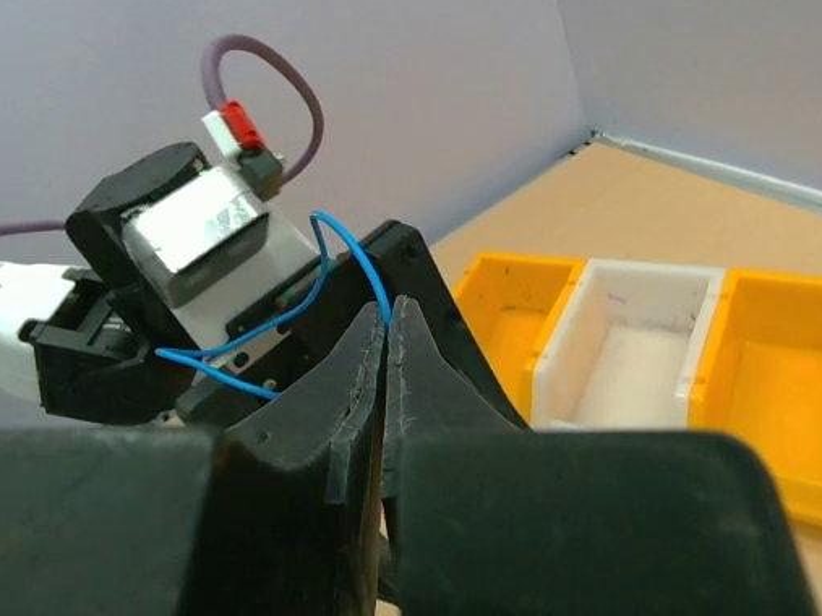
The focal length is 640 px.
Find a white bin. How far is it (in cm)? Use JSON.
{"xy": [615, 368], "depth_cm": 58.0}
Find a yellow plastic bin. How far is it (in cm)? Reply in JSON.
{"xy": [798, 373], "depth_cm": 51.2}
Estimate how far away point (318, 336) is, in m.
0.244
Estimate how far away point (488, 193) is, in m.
0.932
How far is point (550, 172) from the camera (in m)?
0.895
